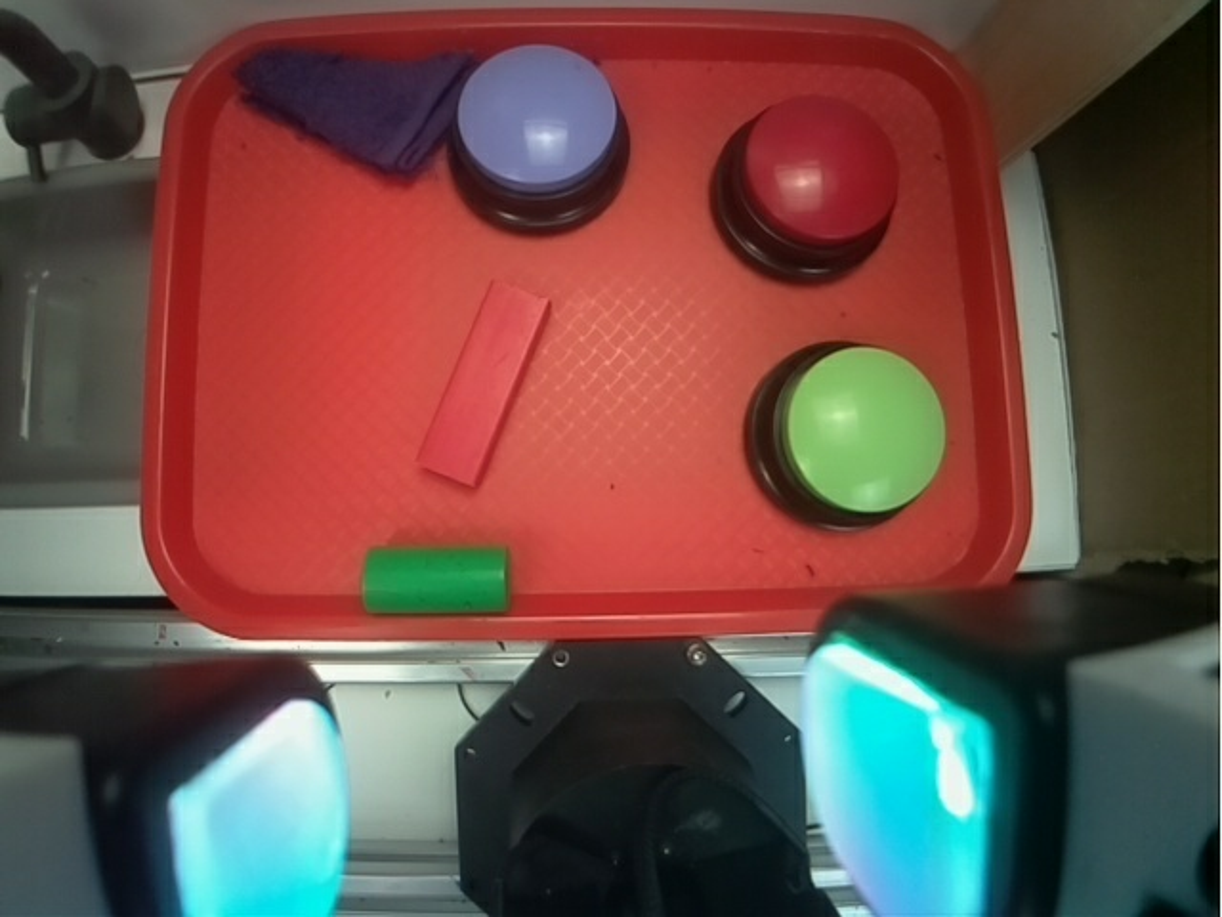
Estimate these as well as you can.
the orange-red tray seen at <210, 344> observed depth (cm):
28.7
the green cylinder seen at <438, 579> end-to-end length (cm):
6.0
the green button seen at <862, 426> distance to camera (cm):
25.7
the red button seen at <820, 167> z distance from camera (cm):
26.4
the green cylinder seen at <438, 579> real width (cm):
2.7
